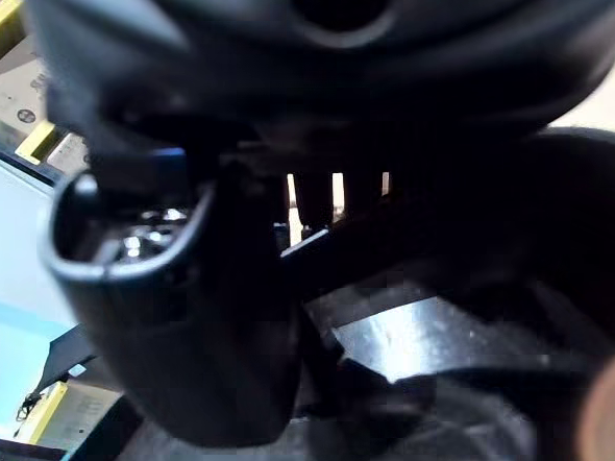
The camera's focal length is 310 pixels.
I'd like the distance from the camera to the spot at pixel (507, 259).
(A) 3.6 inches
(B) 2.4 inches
A
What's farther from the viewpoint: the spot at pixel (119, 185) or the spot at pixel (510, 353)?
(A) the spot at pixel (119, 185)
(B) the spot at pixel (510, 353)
B
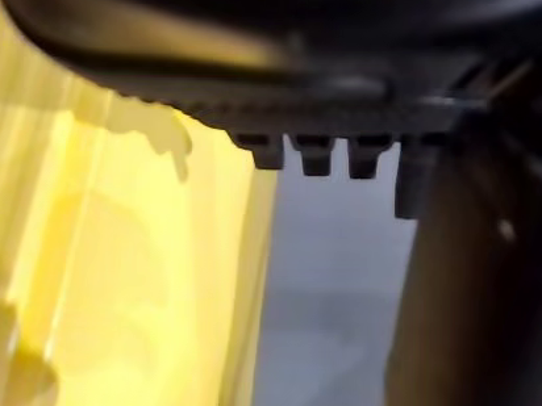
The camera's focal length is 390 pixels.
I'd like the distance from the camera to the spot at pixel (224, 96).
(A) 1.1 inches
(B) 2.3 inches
B
